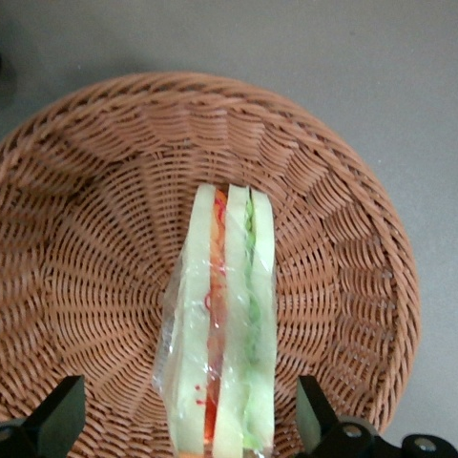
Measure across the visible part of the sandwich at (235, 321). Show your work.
Physical span ≈ 5.1 cm
Edges: (174, 320), (274, 323)
Span in the image = sqrt((274 - 174)^2 + (323 - 320)^2) = 100 px
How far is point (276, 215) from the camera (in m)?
0.247
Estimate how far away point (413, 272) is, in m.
0.210
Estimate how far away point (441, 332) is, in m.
0.273
